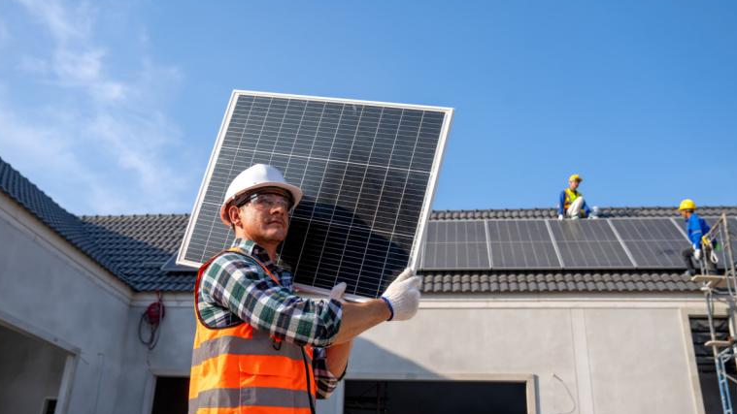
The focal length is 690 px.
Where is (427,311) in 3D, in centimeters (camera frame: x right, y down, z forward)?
(93, 165, 1078)

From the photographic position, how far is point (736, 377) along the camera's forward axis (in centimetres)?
1222

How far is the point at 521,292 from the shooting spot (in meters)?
10.6

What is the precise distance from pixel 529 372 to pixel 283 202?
7.56 meters

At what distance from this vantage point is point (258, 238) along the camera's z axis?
3.47 metres

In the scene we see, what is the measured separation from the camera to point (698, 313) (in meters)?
10.3

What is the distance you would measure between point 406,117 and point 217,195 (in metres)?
1.65

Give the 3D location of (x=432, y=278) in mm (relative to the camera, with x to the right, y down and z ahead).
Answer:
(1051, 1179, 11272)

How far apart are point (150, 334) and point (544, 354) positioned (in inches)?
246

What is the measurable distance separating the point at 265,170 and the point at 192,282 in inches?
334

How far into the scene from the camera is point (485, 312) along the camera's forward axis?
10637mm

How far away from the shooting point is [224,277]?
3.00m

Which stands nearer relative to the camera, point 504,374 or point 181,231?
point 504,374

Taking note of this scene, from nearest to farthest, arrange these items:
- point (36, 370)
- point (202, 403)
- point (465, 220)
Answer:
point (202, 403), point (36, 370), point (465, 220)

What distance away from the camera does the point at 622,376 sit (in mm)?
9958

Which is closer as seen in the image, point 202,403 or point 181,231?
point 202,403

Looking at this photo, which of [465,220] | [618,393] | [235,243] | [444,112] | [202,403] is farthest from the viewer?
[465,220]

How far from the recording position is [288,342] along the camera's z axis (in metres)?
3.00

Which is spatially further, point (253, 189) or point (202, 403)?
point (253, 189)

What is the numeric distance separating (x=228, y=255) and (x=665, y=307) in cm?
896

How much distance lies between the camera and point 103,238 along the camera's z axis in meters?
14.1

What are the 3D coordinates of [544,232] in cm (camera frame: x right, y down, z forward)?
(332, 48, 1299)

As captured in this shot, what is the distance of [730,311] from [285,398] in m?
9.25
